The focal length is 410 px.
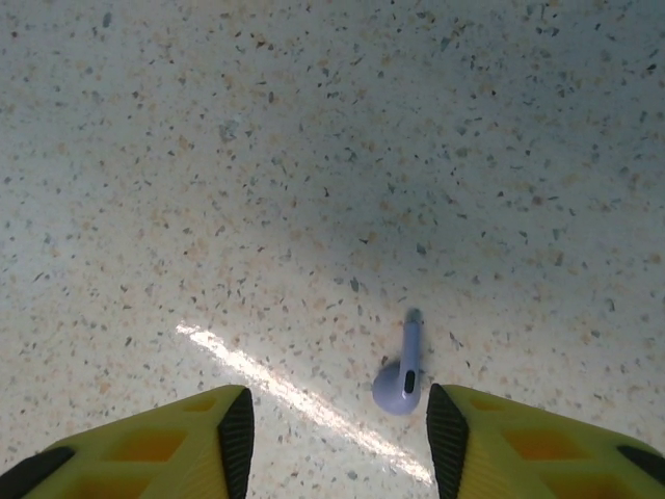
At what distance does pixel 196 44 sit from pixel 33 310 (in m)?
0.13

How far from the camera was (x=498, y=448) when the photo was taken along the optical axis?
0.202ft

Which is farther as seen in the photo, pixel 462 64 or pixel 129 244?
pixel 129 244

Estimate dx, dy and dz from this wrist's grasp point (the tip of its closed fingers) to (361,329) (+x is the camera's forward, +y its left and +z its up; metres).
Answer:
(0.055, -0.008, 0.007)

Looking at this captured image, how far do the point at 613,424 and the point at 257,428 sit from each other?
12.8 centimetres

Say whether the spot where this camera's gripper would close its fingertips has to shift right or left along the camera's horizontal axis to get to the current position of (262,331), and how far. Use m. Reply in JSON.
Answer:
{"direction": "left", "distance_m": 0.029}

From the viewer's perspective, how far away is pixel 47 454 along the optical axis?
0.200 ft

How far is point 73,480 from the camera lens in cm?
5.5

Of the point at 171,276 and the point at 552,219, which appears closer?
the point at 552,219

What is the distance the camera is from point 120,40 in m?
0.15

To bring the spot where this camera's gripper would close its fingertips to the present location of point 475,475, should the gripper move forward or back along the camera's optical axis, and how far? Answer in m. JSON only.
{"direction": "back", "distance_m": 0.029}

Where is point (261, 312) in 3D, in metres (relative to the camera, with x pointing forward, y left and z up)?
(0.154, 0.028, -0.022)

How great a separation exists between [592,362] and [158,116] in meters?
0.18

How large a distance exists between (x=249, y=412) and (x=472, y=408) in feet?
0.15

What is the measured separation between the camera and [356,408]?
152 millimetres

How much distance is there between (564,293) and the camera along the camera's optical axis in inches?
5.30

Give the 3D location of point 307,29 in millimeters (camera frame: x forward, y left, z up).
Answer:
(140, 9, 78)

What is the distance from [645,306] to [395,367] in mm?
84

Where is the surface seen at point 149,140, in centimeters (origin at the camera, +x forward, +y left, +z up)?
(15.5, 7.1, 4.3)

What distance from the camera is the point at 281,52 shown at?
5.60 inches

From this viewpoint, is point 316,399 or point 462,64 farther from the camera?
point 316,399

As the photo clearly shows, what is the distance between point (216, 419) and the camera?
72mm

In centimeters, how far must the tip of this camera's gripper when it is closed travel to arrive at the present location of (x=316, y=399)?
6.5

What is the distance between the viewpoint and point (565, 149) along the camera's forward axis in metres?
0.13
